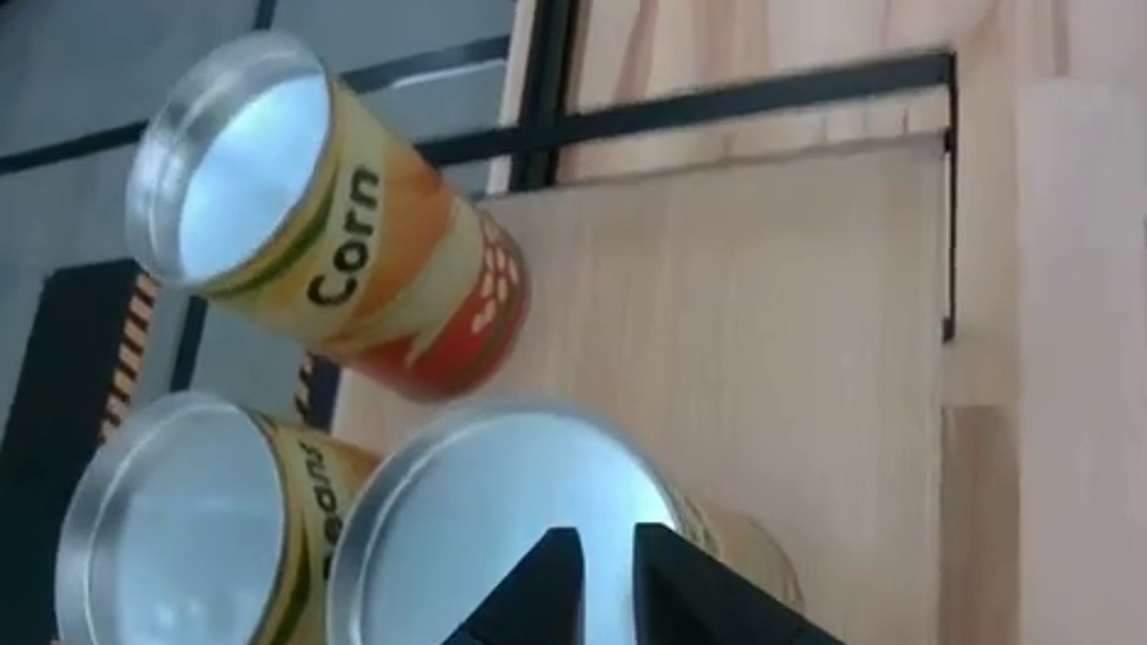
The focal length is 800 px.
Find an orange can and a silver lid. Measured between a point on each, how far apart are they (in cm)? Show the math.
Orange can: pixel (295, 217), depth ≈ 17.6 cm
Silver lid: pixel (513, 472), depth ≈ 13.1 cm
Offset across the image ≈ 7.3 cm
Depth offset = 17.6 − 13.1 = 4.5 cm
Total distance = √(offset across the image² + depth offset²) = √(7.3² + 4.5²) = 8.6 cm
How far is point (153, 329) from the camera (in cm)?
189.3
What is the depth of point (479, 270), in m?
0.232
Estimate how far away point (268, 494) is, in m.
0.159
